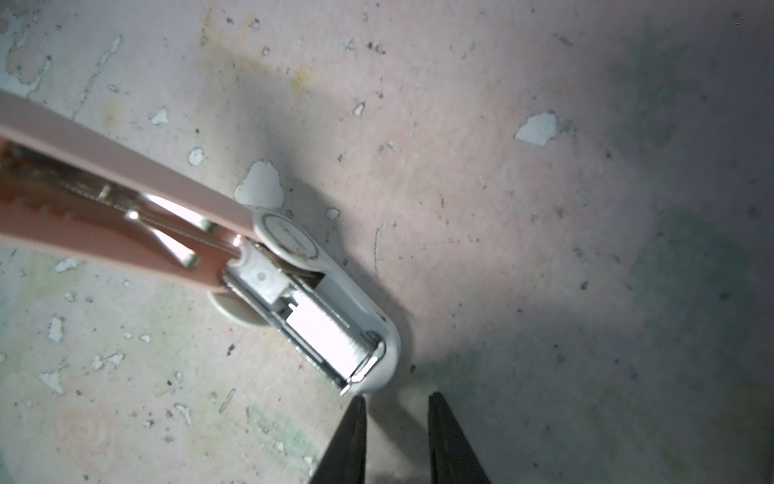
fingertips to the staples at column 324, row 330 under 20 millimetres? Answer yes or no.
No
